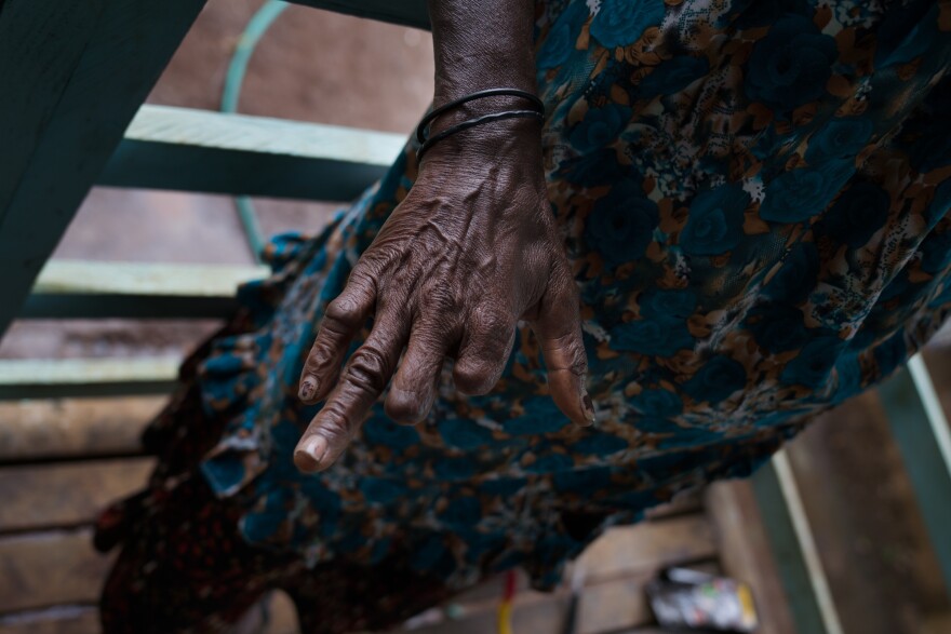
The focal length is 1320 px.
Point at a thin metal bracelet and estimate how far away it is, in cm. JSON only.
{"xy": [474, 124], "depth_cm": 64.2}
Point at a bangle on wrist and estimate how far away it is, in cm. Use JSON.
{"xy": [477, 120], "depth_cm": 64.3}
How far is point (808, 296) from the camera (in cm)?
75.6
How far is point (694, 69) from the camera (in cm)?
67.9
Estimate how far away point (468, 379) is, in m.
0.62
